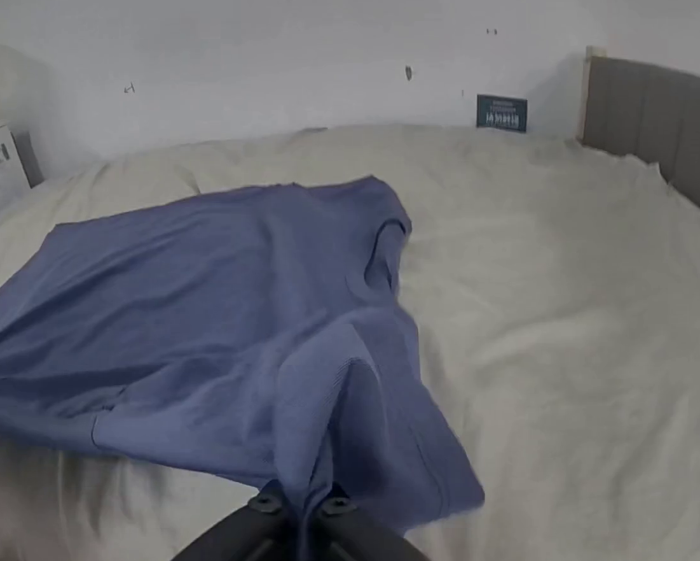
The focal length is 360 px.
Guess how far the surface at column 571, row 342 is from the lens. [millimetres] 287 millimetres.
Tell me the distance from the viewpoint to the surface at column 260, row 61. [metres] 1.027 metres.
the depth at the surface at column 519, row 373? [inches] 10.4 inches.
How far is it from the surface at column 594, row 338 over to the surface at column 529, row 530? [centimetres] 19.4 centimetres.
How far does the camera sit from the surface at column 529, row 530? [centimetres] 16.4 centimetres.
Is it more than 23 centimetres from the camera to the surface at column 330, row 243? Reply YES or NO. YES.
